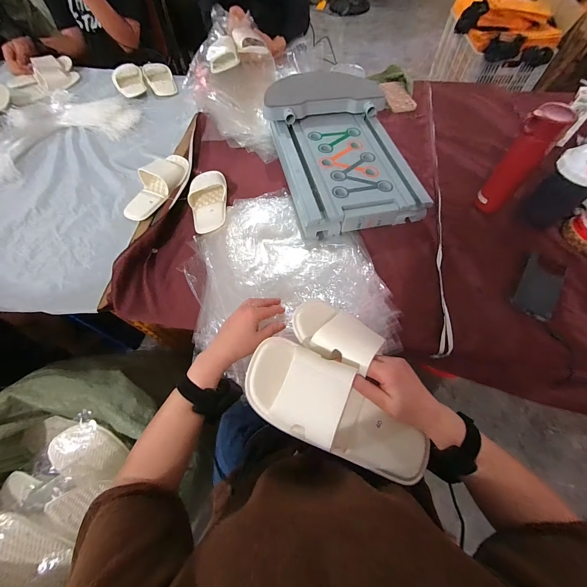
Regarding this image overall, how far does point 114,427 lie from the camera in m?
0.561

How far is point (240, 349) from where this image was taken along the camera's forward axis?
42.2 centimetres

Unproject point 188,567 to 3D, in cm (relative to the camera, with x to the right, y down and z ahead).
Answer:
(-9.8, 25.5, 25.1)

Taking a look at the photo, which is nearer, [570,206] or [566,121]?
[566,121]

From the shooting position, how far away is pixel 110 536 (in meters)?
0.281

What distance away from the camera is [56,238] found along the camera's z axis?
0.693 metres

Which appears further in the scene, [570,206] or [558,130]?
[570,206]

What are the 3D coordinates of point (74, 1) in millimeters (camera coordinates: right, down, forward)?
(-974, -1303, 1203)

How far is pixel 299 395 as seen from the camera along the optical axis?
0.360 m

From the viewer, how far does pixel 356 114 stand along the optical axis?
2.616 feet

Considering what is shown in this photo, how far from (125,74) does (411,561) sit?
60.19 inches

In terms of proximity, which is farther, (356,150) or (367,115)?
(367,115)

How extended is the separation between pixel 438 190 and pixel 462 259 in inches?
9.01

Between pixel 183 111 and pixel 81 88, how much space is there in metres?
0.436

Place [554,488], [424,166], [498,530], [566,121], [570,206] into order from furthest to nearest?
1. [554,488]
2. [424,166]
3. [570,206]
4. [566,121]
5. [498,530]

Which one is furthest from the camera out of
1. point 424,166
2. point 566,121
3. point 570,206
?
point 424,166

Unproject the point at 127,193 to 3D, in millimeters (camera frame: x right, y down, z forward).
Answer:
(-473, -284, 769)

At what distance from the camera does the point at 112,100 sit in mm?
974

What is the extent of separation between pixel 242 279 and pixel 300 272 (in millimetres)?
123

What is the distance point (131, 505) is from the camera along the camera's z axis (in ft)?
1.043

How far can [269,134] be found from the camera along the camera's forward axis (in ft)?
2.764

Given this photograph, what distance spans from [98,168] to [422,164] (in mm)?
971

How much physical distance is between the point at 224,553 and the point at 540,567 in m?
0.308
